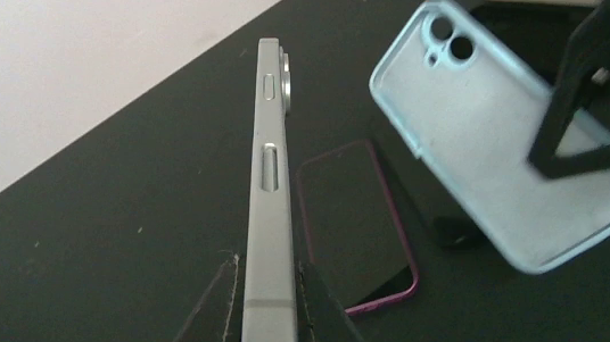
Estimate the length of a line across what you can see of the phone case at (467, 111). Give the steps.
Actual size: about 15.3 cm
Edge pixels: (397, 39), (595, 242)
Apparent size = sqrt((595 - 397)^2 + (242 - 39)^2) = 284 px
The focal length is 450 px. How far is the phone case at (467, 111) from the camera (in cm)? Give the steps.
Depth = focal length * actual size / apparent size = 450 * 15.3 / 284 = 24.2 cm
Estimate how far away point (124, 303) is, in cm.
40.7
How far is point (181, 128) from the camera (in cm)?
57.0
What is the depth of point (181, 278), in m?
0.40
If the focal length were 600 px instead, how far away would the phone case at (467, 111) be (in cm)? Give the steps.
Depth = focal length * actual size / apparent size = 600 * 15.3 / 284 = 32.3 cm
